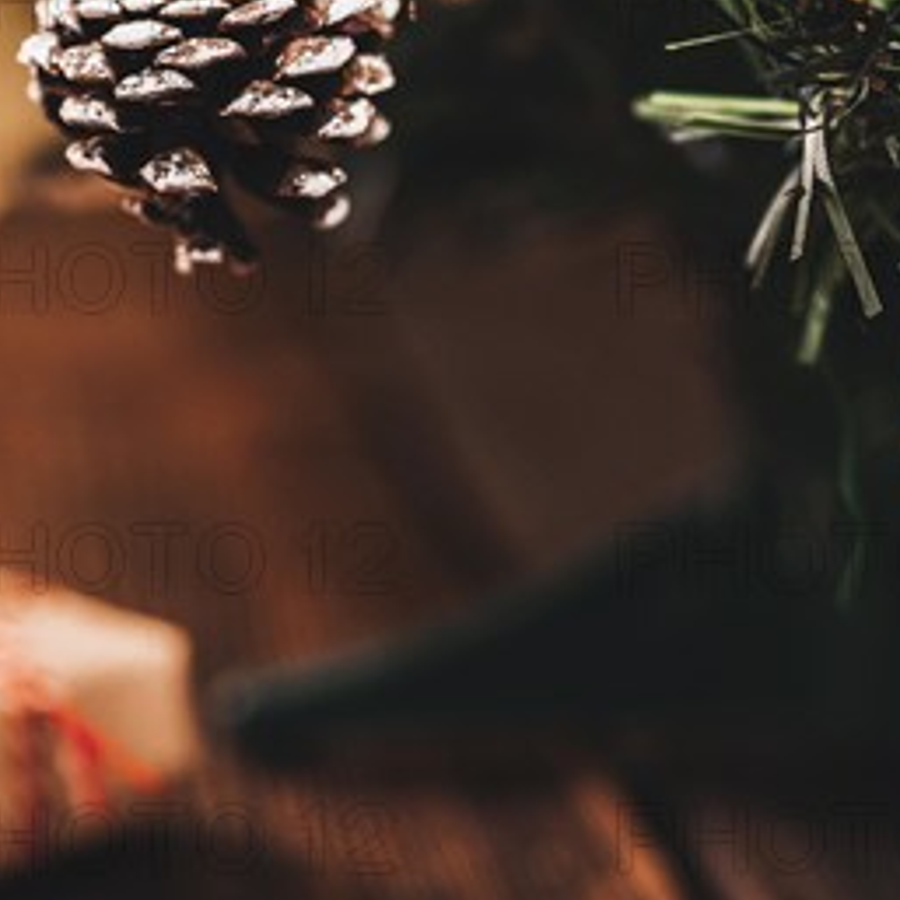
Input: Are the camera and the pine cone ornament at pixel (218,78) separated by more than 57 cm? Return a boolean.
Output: False
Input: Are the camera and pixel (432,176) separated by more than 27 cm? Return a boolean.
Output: True
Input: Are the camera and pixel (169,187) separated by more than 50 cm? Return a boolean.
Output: False
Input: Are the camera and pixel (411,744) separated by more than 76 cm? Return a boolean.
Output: False
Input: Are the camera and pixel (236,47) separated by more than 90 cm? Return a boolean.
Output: False
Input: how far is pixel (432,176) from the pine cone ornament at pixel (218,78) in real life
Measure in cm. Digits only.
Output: 15.5
